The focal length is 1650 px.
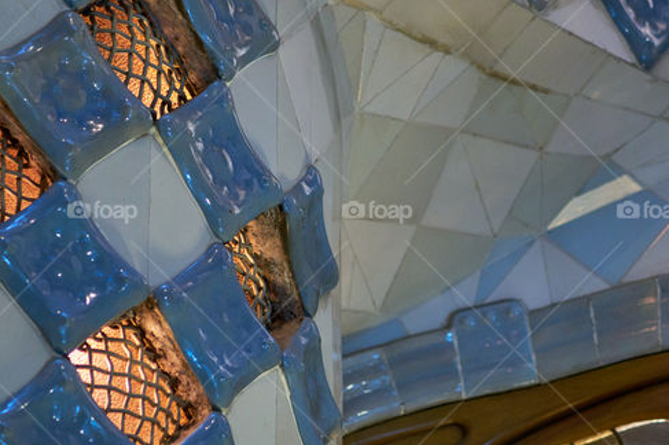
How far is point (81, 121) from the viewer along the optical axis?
7.05 feet

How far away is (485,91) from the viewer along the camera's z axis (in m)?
3.30

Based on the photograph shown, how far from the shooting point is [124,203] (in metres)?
2.19

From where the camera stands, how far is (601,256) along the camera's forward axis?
11.5 ft

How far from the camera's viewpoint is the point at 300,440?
8.16 ft

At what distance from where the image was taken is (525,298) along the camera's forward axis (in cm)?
347

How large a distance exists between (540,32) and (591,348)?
719 millimetres

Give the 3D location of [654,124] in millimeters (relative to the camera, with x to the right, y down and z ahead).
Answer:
(676, -207, 3486)

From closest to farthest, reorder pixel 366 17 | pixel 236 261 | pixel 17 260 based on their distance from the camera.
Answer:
pixel 17 260
pixel 236 261
pixel 366 17

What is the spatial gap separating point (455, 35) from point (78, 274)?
124 centimetres

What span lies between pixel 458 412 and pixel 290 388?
106 centimetres

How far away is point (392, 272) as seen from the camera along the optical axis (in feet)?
11.1

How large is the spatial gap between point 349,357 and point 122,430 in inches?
49.9

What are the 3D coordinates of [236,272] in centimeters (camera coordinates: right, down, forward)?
(-14, 7, 239)

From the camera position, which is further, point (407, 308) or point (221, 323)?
point (407, 308)

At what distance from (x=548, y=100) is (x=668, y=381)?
0.67 m

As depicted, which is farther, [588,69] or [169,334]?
[588,69]

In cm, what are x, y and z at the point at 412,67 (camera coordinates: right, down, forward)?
(15, -29, 315)

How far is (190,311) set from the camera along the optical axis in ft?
7.35

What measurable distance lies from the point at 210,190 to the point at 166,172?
0.08 m

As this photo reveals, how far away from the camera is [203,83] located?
7.83ft

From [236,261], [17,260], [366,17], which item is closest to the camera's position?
[17,260]
